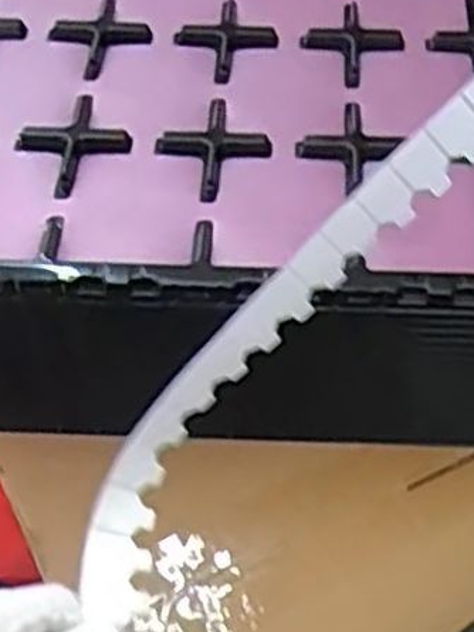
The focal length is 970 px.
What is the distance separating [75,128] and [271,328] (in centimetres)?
21.7

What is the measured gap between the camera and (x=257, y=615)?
0.53 m

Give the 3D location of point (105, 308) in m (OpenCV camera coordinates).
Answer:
(-0.068, -0.003, 0.507)

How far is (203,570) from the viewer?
0.55 m

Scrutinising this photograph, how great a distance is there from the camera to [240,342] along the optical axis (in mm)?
422

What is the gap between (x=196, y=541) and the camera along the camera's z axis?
0.56 metres

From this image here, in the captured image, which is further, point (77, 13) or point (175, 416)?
point (77, 13)

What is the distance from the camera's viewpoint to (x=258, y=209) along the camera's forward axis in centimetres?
56.1

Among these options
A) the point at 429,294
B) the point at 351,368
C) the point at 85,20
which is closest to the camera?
the point at 429,294

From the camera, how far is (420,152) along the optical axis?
40.2 cm

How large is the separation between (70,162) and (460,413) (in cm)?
27.1

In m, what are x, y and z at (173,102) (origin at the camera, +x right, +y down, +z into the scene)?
(-0.038, -0.130, 0.599)

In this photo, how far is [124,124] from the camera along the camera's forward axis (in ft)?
1.90

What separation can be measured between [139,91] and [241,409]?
20.9 centimetres

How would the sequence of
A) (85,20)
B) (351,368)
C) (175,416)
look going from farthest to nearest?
(85,20)
(351,368)
(175,416)

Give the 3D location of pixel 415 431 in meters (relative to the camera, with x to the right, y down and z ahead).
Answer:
(0.108, 0.070, 0.577)

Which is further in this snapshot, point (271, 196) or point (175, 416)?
point (271, 196)

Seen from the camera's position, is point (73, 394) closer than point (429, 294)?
No

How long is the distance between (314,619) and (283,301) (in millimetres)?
206

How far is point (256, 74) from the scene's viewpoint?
62.4 centimetres

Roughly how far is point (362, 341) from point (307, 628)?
0.528 feet

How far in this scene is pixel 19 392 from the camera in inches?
22.50

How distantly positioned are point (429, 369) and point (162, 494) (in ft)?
0.58
